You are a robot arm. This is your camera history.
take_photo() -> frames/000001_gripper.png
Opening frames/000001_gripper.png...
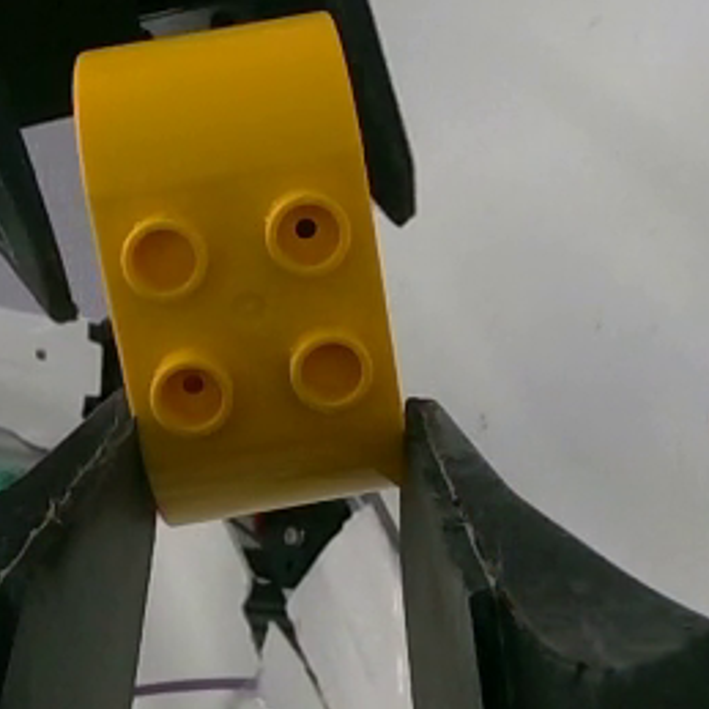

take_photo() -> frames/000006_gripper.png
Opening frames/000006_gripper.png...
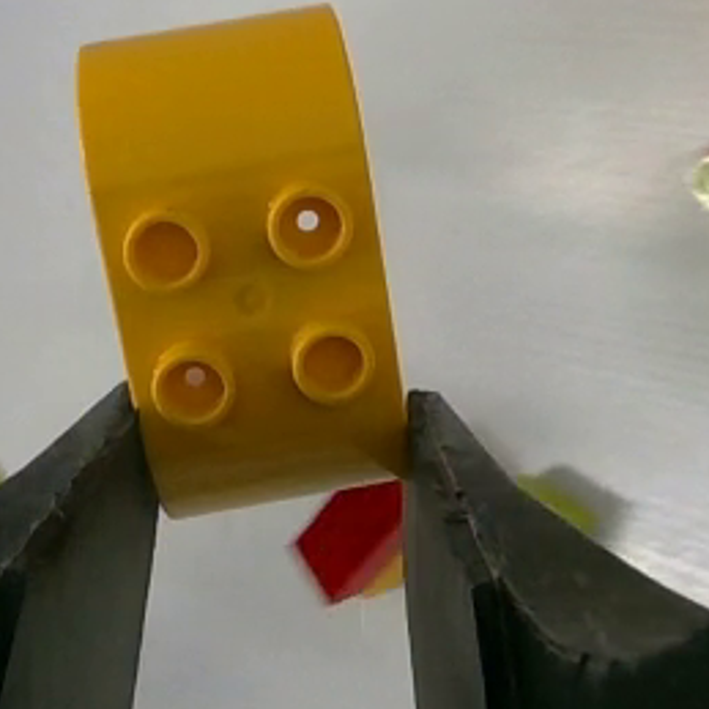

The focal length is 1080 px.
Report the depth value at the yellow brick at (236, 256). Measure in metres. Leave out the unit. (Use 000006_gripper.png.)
0.127
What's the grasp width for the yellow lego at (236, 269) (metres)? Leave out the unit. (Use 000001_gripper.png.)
0.032
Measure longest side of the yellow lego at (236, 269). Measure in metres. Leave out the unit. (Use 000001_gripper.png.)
0.061
